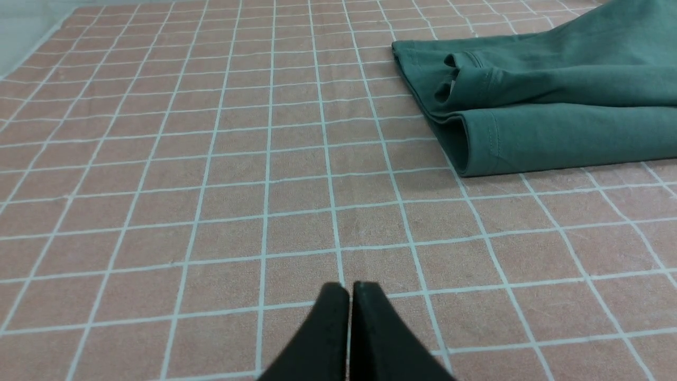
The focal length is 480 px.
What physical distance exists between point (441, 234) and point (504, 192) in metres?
0.07

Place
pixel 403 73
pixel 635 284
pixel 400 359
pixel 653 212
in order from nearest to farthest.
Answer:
pixel 400 359
pixel 635 284
pixel 653 212
pixel 403 73

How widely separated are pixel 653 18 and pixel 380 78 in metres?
0.25

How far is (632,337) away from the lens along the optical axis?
0.25 meters

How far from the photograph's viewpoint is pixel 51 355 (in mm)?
255

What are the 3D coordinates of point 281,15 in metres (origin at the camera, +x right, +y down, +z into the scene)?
(-0.080, -0.244, 0.645)

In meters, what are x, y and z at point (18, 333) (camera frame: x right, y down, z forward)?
(-0.179, 0.076, 0.266)

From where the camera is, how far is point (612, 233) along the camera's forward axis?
0.31 metres

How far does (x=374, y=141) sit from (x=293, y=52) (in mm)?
210

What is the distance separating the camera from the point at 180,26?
0.63 m

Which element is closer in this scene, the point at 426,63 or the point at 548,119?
the point at 548,119

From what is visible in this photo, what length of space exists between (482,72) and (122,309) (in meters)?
0.31

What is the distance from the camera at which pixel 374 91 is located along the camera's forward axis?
469 millimetres

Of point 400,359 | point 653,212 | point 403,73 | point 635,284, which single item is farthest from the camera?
point 403,73

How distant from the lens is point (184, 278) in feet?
0.96

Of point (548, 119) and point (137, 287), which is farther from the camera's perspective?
point (548, 119)

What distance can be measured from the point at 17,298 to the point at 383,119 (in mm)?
300

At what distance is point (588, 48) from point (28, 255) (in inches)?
18.82

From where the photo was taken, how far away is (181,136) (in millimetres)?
418

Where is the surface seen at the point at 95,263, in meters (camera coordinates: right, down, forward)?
(-0.155, 0.043, 0.304)

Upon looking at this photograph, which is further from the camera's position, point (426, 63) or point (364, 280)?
point (426, 63)

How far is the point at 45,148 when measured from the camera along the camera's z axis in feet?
1.35

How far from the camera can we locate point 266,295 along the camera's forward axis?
280 mm
